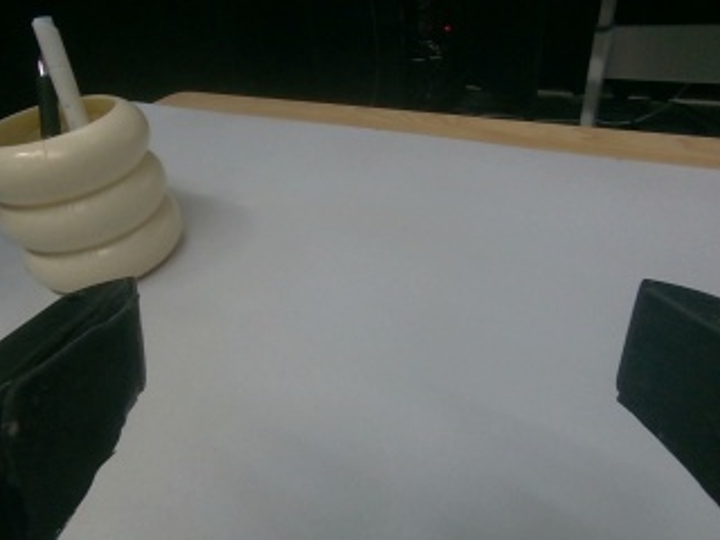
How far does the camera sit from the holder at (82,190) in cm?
25.9
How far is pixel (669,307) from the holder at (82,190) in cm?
27.4
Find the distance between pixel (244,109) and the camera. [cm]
60.3
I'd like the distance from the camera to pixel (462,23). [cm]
190.2
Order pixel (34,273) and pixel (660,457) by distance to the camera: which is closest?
pixel (660,457)
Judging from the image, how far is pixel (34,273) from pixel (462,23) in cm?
196.2
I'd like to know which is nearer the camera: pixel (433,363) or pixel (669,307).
pixel (669,307)
